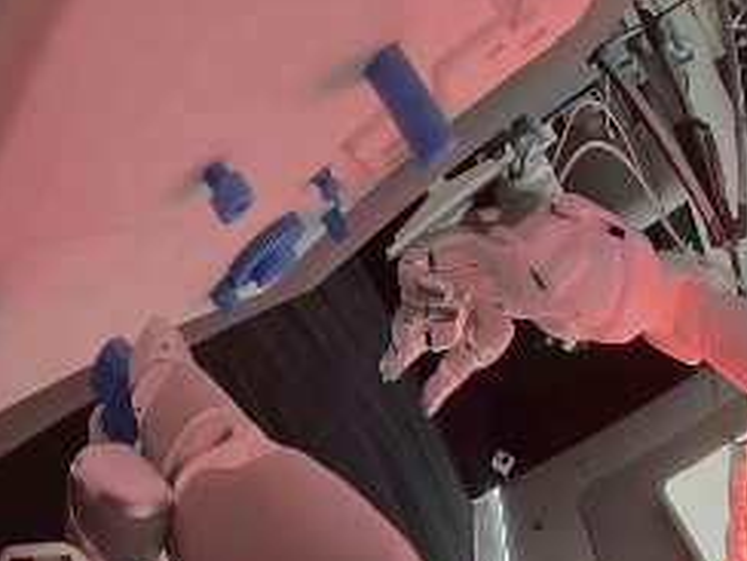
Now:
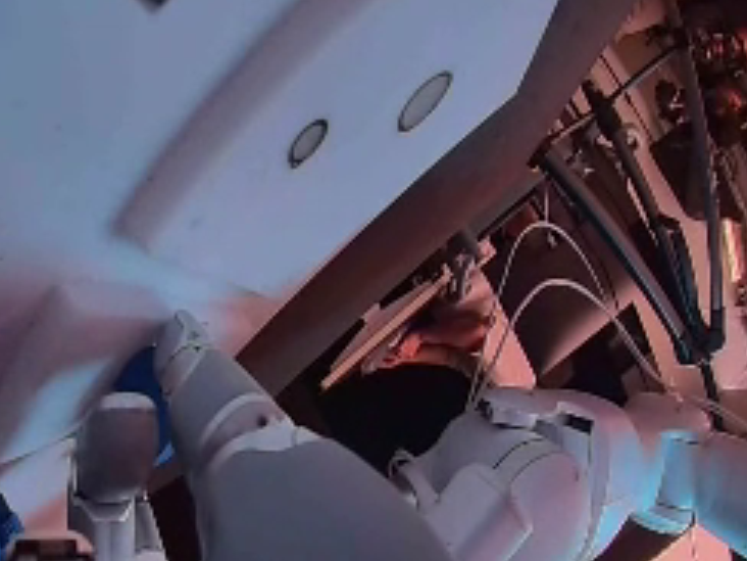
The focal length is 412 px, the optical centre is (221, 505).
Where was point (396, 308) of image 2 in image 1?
[460, 182]
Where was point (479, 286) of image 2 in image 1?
[541, 169]
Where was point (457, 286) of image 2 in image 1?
[520, 166]
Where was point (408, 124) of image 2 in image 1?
[525, 46]
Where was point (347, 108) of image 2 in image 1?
[509, 41]
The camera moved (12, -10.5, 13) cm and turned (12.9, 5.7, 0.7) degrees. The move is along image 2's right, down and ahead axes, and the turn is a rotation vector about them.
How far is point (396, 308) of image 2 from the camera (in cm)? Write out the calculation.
In image 1: (460, 182)
Lens distortion: too large to triangulate
Estimated depth ~ 131.6 cm
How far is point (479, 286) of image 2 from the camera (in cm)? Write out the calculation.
In image 1: (541, 169)
Lens distortion: too large to triangulate
Estimated depth ~ 130.6 cm
